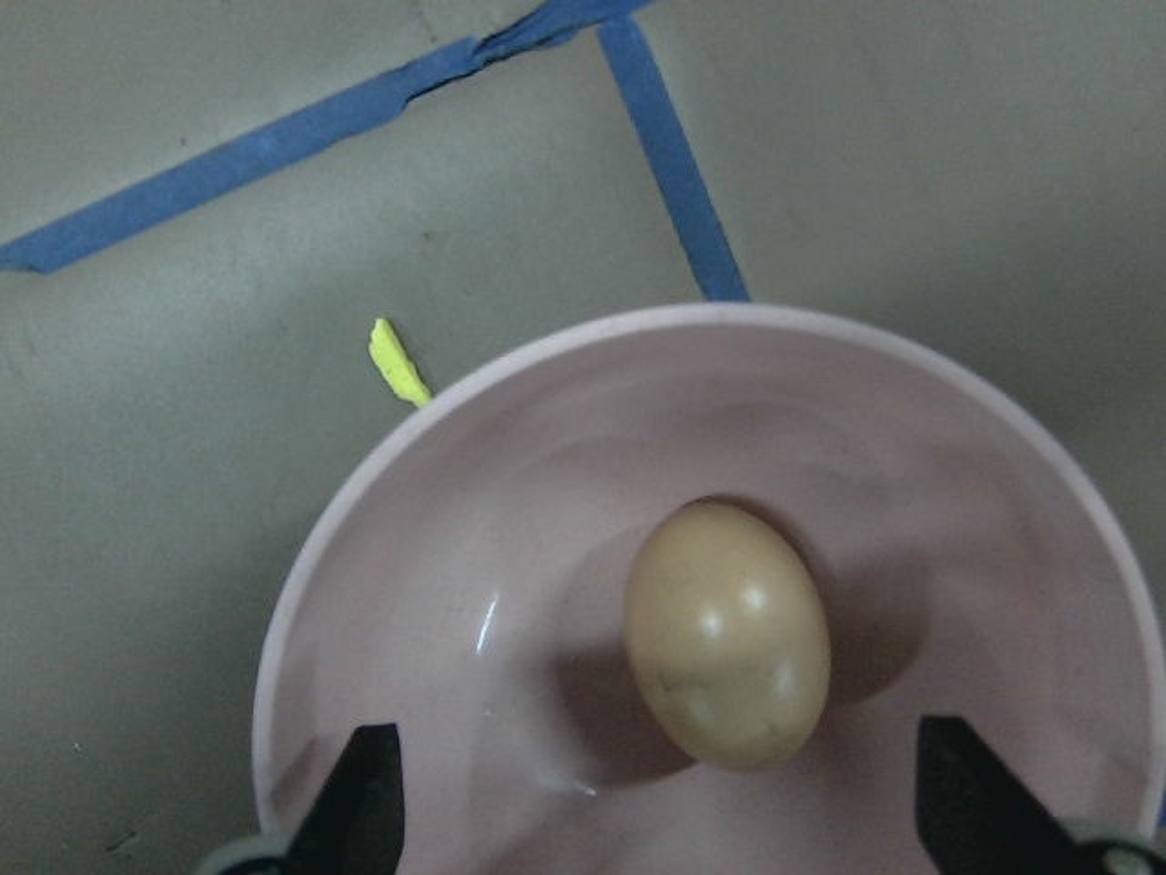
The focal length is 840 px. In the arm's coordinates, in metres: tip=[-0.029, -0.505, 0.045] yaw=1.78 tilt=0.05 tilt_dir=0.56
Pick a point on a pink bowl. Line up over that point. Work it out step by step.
Pink bowl: pixel (447, 609)
Spot straight below the gripper: (645, 698)
Error right in the picture ≈ -0.044 m
Error up in the picture ≈ 0.015 m
Picture right, in the arm's axes = (cos(yaw), sin(yaw)) = (cos(1.78), sin(1.78)) = (-0.208, 0.978)
Picture up, in the arm's axes = (-sin(yaw), cos(yaw)) = (-0.978, -0.208)
Move = error right · picture right + error up · picture up = -0.044 · (-0.208, 0.978) + 0.015 · (-0.978, -0.208) = (-0.006, -0.046) m
Goal = tip + move = (-0.029, -0.505) + (-0.006, -0.046) = (-0.035, -0.551) m
Distance to move = √((-0.006)² + (-0.046)²) = 0.046 m
Lined up to begin with (within 0.02 m)? 0.046 ≥ 0.02, so no
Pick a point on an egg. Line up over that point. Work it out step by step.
Egg: pixel (726, 638)
Spot straight below the gripper: (645, 698)
Error right in the picture ≈ 0.015 m
Error up in the picture ≈ 0.015 m
Picture right, in the arm's axes = (cos(yaw), sin(yaw)) = (cos(1.78), sin(1.78)) = (-0.208, 0.978)
Picture up, in the arm's axes = (-sin(yaw), cos(yaw)) = (-0.978, -0.208)
Move = error right · picture right + error up · picture up = 0.015 · (-0.208, 0.978) + 0.015 · (-0.978, -0.208) = (-0.018, 0.012) m
Goal = tip + move = (-0.029, -0.505) + (-0.018, 0.012) = (-0.047, -0.493) m
Distance to move = √((-0.018)² + 0.012²) = 0.022 m
Lined up to begin with (within 0.02 m)? 0.022 ≥ 0.02, so no
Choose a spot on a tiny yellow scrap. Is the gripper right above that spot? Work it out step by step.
Tiny yellow scrap: pixel (387, 350)
Spot straight below the gripper: (645, 698)
Error right in the picture ≈ -0.058 m
Error up in the picture ≈ 0.074 m
Picture right, in the arm's axes = (cos(yaw), sin(yaw)) = (cos(1.78), sin(1.78)) = (-0.208, 0.978)
Picture up, in the arm's axes = (-sin(yaw), cos(yaw)) = (-0.978, -0.208)
Move = error right · picture right + error up · picture up = -0.058 · (-0.208, 0.978) + 0.074 · (-0.978, -0.208) = (-0.060, -0.072) m
Goal = tip + move = (-0.029, -0.505) + (-0.060, -0.072) = (-0.089, -0.577) m
Distance to move = √((-0.060)² + (-0.072)²) = 0.094 m
Lined up (within 0.02 m)? 0.094 ≥ 0.02, so no
